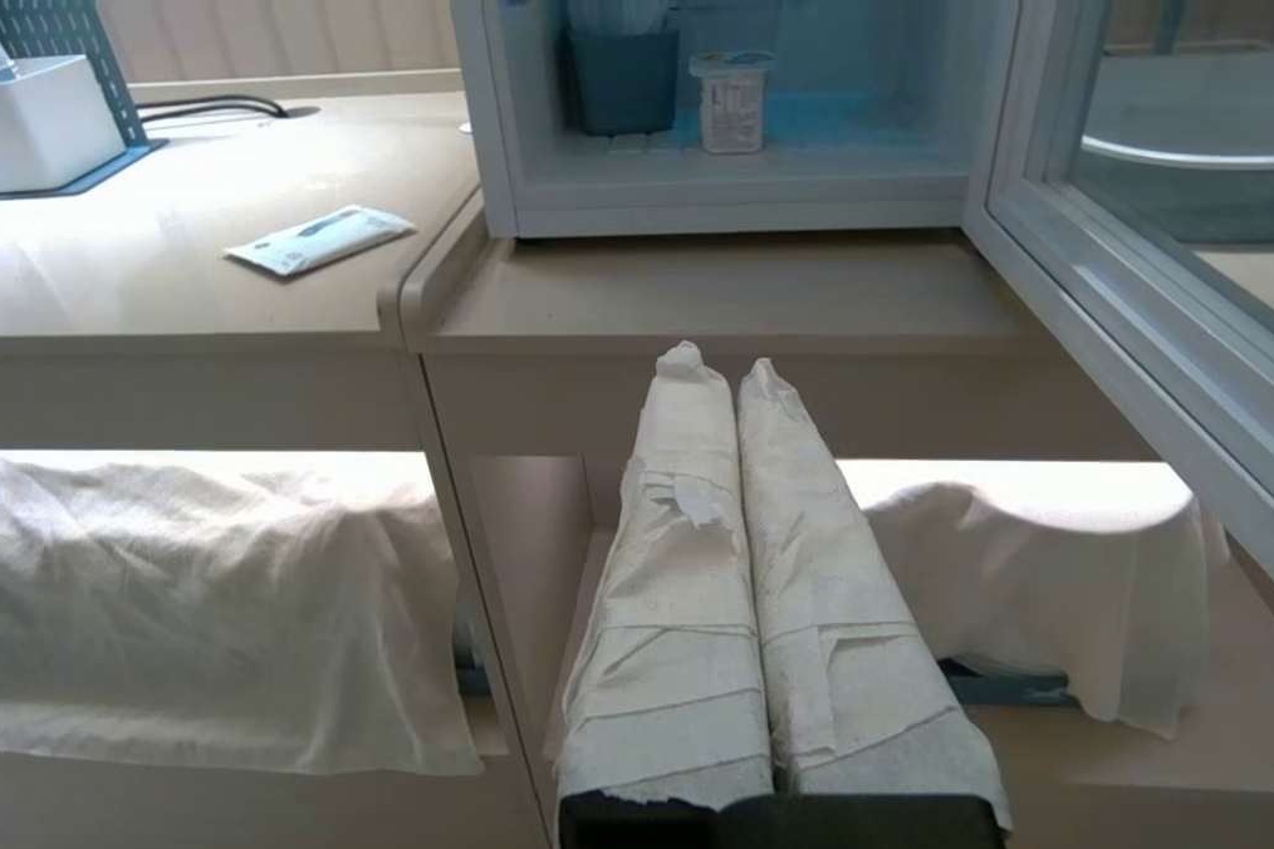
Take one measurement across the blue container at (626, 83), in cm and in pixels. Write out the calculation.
Real size ≈ 8.7 cm
Endpoints: (568, 85), (676, 82)
Size in pixels = √((676 - 568)² + (85 - 82)²) = 108 px
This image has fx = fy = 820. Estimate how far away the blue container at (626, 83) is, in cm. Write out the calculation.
Depth = focal length · real size / size in pixels = 820 · 8.7 / 108 = 66.1 cm
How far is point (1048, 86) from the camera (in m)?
0.47
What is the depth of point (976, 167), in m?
0.54
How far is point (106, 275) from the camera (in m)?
0.64
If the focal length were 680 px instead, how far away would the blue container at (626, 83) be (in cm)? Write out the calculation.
Depth = focal length · real size / size in pixels = 680 · 8.7 / 108 = 54.8 cm
